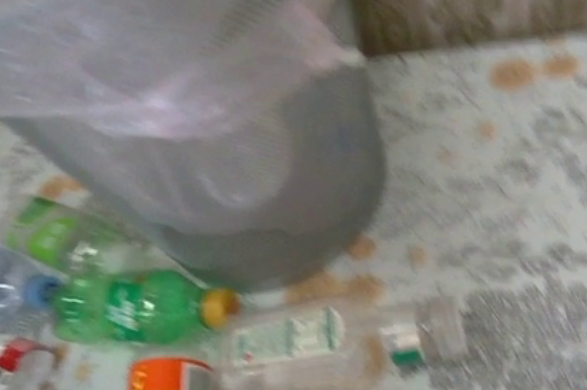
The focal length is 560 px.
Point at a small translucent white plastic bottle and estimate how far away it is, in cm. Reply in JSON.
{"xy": [322, 349], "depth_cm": 35.6}
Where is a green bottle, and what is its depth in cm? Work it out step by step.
Position in the image: (151, 306)
Edge pixels: (146, 271), (146, 342)
Apparent span = 342 - 271 = 71 px
True span ≈ 5.6 cm
Distance from the camera = focal length × true span / apparent span = 560 × 5.6 / 71 = 44.2 cm
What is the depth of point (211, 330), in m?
0.428
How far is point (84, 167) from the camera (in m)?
0.315
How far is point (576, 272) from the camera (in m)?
0.382
